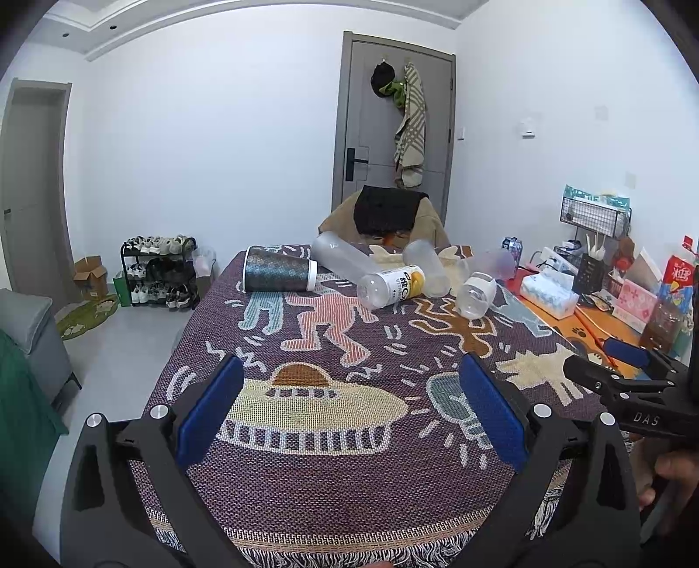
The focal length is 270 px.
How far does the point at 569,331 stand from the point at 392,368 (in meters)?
0.427

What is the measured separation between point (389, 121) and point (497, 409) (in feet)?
6.521

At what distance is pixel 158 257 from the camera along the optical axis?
5.289ft

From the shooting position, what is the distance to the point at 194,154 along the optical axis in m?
1.542

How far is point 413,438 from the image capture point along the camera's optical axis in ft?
0.767

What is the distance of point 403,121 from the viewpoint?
1591 millimetres

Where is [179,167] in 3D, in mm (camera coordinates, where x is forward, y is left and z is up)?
(1553, 1242, 818)

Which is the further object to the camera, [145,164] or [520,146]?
[145,164]

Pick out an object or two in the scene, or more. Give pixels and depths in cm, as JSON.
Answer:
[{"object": "shoe rack", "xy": [160, 272], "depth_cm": 164.0}, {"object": "dark glittery cup", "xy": [279, 274], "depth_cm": 48.1}, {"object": "yellow fruit label", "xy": [394, 286], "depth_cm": 46.3}, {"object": "patterned tablecloth", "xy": [331, 484], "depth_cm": 18.3}, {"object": "frosted cup", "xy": [343, 258], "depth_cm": 58.2}, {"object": "tissue box", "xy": [548, 293], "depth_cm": 49.4}]

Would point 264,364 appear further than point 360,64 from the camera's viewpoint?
No

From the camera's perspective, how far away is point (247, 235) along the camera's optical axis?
1.852 meters

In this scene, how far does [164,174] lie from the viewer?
1.546 metres

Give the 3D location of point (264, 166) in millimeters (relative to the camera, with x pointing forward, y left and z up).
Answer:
(1680, 583, 783)

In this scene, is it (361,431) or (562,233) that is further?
(562,233)

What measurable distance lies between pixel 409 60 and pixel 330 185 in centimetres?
118.6

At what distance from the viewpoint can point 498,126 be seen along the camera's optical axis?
122.6 cm

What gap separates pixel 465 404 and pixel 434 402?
40mm

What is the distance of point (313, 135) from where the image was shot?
1643 mm
